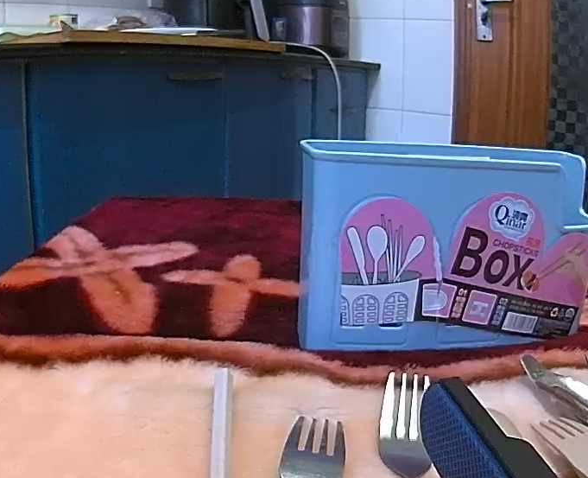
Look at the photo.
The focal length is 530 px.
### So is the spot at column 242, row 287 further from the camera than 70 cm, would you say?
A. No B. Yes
A

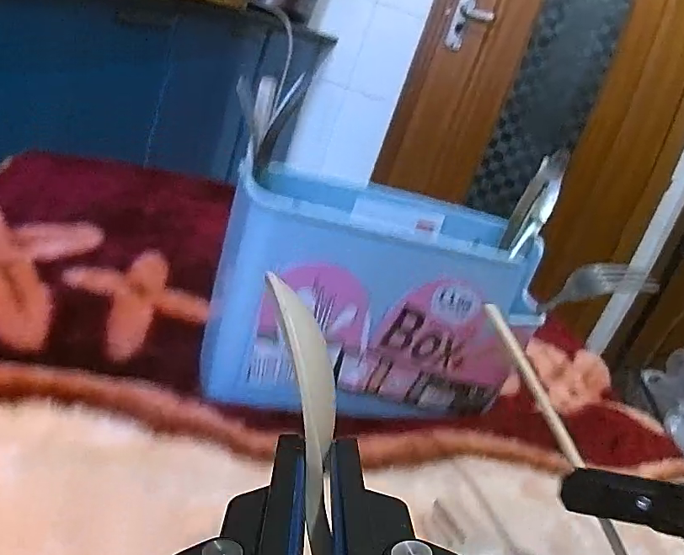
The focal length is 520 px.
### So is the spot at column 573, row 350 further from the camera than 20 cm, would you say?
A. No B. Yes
B

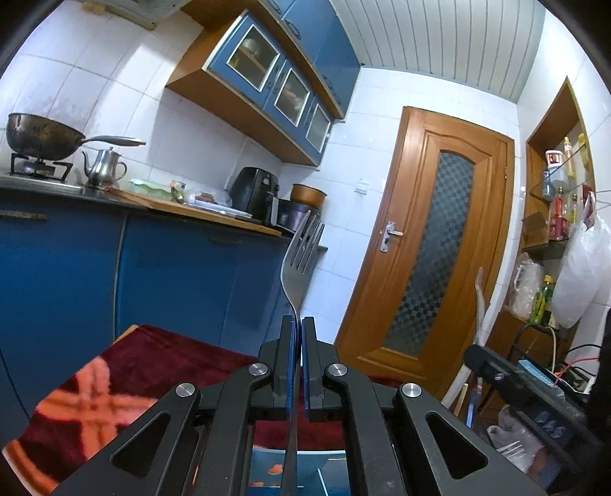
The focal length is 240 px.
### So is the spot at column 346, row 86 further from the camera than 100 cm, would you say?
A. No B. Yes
B

